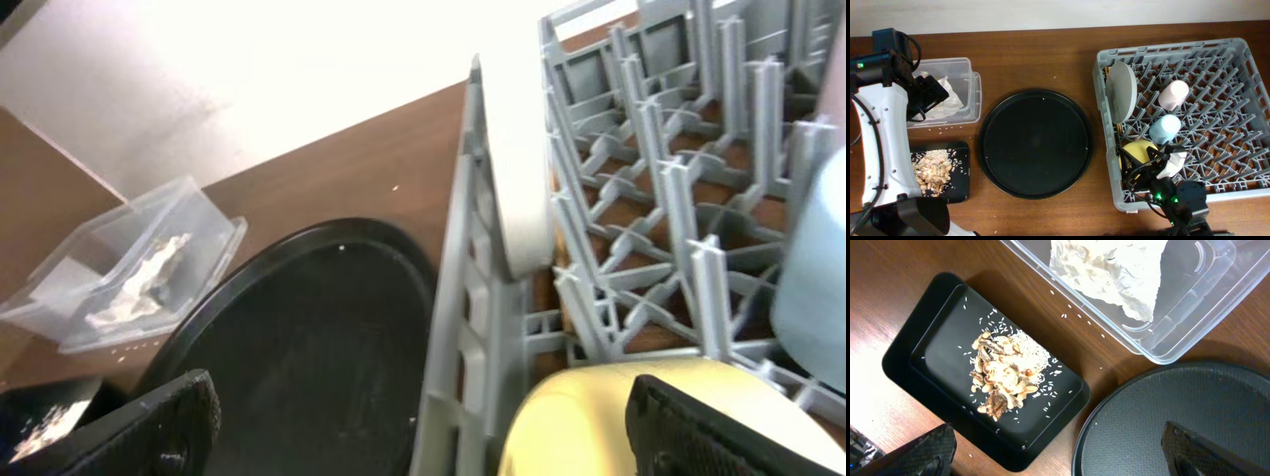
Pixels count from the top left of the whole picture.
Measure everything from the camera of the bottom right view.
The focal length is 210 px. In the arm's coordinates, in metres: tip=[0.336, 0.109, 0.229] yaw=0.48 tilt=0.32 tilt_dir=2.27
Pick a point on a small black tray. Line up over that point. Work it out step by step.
Small black tray: pixel (928, 338)
Going straight down, the gripper lands at: (1071, 357)
Gap right in the picture ≈ -0.230 m
Gap up in the picture ≈ 0.025 m
Picture right, in the arm's axes = (cos(yaw), sin(yaw)) = (cos(0.48), sin(0.48)) = (0.887, 0.462)
Picture up, in the arm's axes = (-sin(yaw), cos(yaw)) = (-0.462, 0.887)
Move = gap right × picture right + gap up × picture up = -0.230 × (0.887, 0.462) + 0.025 × (-0.462, 0.887) = (-0.216, -0.084) m
New position = tip + move = (0.336, 0.109) + (-0.216, -0.084) = (0.120, 0.025) m
Length of the move = √((-0.216)² + (-0.084)²) = 0.232 m
Lined up before the move (within 0.02 m)? 0.232 ≥ 0.02, so no
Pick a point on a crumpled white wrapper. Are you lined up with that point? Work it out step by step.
Crumpled white wrapper: pixel (1113, 272)
Going straight down, the gripper lands at: (1071, 357)
Gap right in the picture ≈ 0.052 m
Gap up in the picture ≈ 0.116 m
Picture right, in the arm's axes = (cos(yaw), sin(yaw)) = (cos(0.48), sin(0.48)) = (0.887, 0.462)
Picture up, in the arm's axes = (-sin(yaw), cos(yaw)) = (-0.462, 0.887)
Move = gap right × picture right + gap up × picture up = 0.052 × (0.887, 0.462) + 0.116 × (-0.462, 0.887) = (-0.007, 0.127) m
New position = tip + move = (0.336, 0.109) + (-0.007, 0.127) = (0.329, 0.236) m
Length of the move = √((-0.007)² + 0.127²) = 0.127 m
Lined up (within 0.02 m)? 0.127 ≥ 0.02, so no
